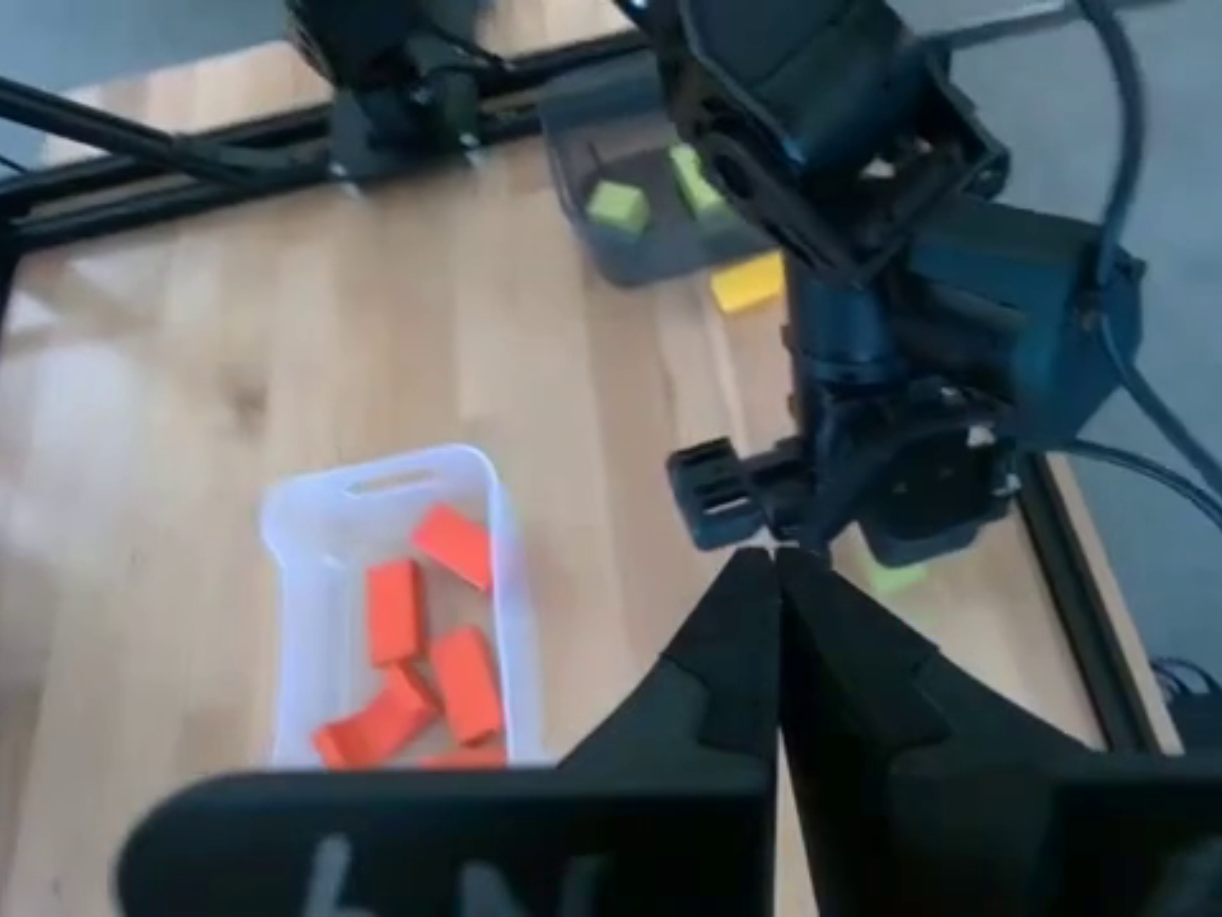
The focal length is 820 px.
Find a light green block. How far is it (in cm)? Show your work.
Pixel: (622, 207)
Opposite edges: (592, 197), (650, 216)
Size in pixels = √((650 − 592)² + (216 − 197)²) = 61 px
Physical size ≈ 4.3 cm
Depth = focal length × physical size / size in pixels = 820 × 4.3 / 61 = 57.8 cm
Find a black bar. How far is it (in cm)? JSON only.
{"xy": [1067, 571], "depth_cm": 45.7}
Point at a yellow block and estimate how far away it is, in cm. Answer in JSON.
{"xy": [752, 281], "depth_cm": 57.0}
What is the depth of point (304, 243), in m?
0.651
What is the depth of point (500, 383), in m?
0.572
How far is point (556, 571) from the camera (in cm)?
51.0
